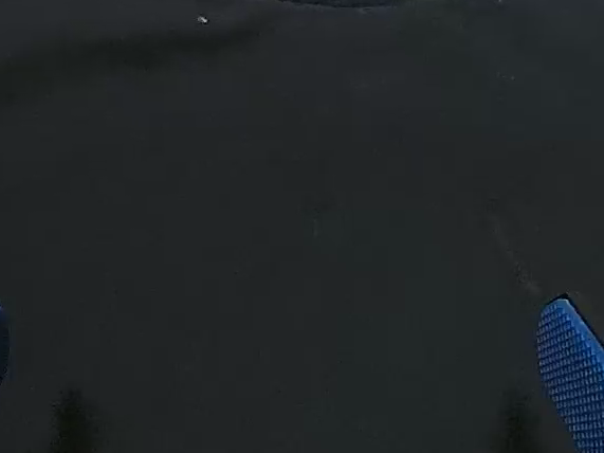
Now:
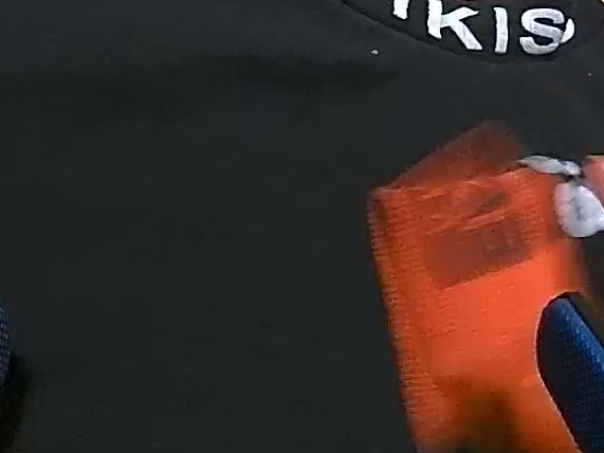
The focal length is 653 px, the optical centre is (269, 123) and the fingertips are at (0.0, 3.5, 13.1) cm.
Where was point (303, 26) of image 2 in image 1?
[141, 7]
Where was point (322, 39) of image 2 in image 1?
[161, 16]
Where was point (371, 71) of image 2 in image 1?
[209, 39]
